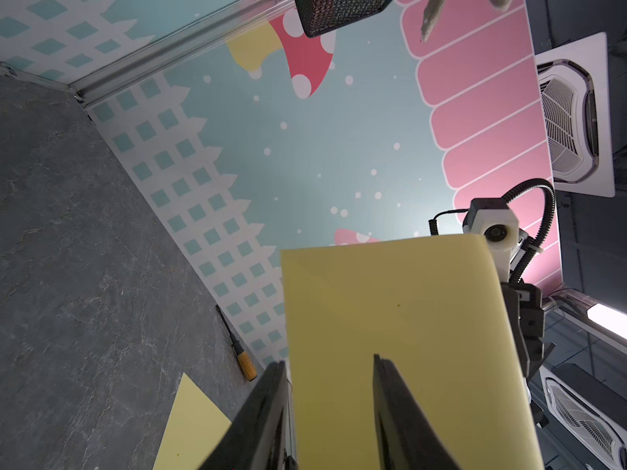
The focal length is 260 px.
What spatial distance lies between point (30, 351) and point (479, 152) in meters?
0.848

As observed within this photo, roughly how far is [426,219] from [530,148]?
1.102 ft

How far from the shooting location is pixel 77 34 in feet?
1.249

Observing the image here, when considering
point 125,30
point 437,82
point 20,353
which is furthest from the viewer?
point 437,82

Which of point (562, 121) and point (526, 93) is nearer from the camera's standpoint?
point (526, 93)

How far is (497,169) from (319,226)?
1.642 ft

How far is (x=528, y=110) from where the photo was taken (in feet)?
2.122

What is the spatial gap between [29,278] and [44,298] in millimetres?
21

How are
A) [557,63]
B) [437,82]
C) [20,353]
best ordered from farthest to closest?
1. [557,63]
2. [437,82]
3. [20,353]

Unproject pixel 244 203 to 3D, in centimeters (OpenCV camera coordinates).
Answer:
(-15.8, -7.0, 61.4)

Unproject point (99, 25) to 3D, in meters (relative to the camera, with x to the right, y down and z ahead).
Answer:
(-0.308, -0.283, 0.385)

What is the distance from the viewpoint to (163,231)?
1.686 feet

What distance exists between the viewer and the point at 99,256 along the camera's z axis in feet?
1.133

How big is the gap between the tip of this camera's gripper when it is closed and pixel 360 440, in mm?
38

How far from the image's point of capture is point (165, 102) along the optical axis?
0.538 m

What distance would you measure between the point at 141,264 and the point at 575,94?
7.672 ft

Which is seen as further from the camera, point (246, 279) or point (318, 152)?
point (246, 279)

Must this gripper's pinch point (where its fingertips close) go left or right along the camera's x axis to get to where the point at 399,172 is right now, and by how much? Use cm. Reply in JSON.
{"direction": "right", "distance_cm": 21.2}

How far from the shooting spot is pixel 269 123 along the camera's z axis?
57.5 cm

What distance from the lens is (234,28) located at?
50.8 centimetres

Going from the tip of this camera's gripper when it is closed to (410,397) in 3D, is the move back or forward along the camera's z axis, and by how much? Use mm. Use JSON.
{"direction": "back", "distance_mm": 23}

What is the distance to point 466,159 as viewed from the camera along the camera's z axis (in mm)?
661

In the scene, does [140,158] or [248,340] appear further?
[248,340]

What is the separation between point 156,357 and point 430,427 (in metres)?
0.388

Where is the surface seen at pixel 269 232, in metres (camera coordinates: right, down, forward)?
(-0.105, -0.008, 0.641)

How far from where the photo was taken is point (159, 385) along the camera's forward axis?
340mm

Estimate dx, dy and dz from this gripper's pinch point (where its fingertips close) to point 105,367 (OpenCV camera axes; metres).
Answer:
(-0.220, 0.081, 0.189)
